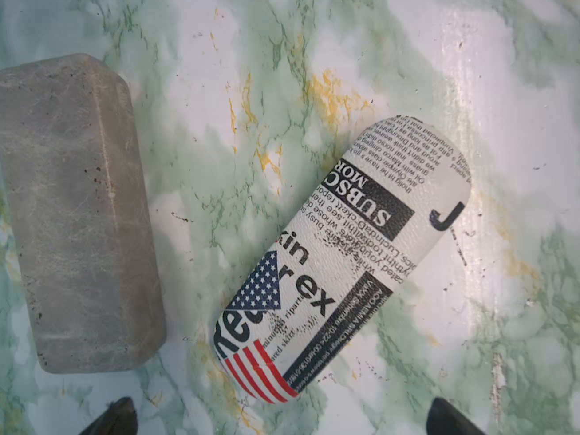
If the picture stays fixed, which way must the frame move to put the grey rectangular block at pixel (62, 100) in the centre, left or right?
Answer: left
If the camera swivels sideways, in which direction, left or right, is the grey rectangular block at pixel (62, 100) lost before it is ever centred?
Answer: right
